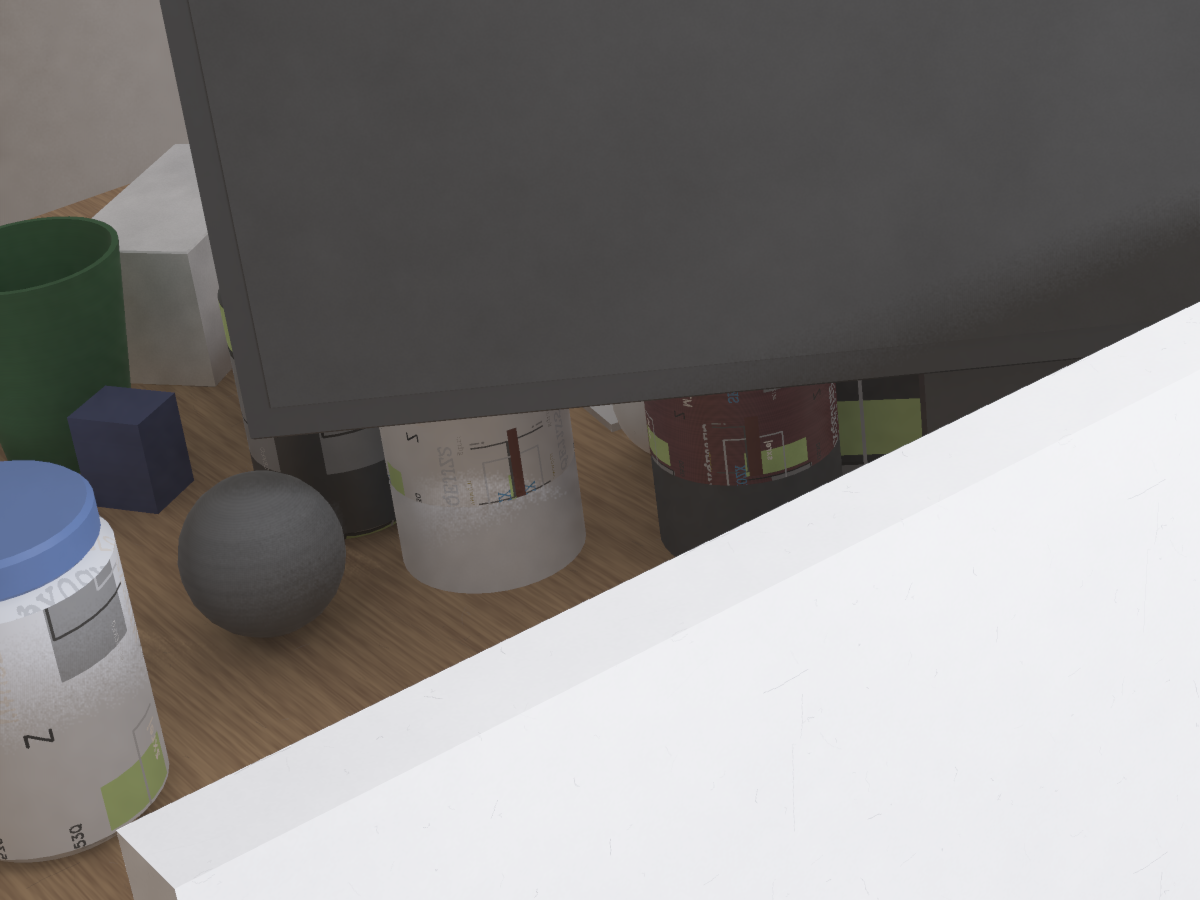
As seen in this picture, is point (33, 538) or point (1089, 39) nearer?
point (1089, 39)

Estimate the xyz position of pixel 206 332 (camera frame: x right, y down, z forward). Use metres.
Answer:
(-0.186, -0.055, 1.164)

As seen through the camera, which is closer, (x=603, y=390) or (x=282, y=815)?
(x=282, y=815)

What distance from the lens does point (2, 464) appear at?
0.86 m

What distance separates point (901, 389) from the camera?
100.3 centimetres

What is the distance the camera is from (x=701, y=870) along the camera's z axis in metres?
0.44

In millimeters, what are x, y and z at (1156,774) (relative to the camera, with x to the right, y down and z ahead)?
(116, 68, 513)

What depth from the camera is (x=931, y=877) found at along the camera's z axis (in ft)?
1.57

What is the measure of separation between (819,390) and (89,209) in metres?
0.59

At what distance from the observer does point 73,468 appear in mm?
1112

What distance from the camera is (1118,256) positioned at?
31.25 inches

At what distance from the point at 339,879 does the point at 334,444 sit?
24.58 inches

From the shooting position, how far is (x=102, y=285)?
1080mm

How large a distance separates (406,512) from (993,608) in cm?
54.1

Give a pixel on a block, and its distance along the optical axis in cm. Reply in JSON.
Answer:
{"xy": [131, 448], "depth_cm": 105.9}

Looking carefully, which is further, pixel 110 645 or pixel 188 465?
pixel 188 465

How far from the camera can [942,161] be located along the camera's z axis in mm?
779

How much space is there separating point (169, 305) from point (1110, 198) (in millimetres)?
524
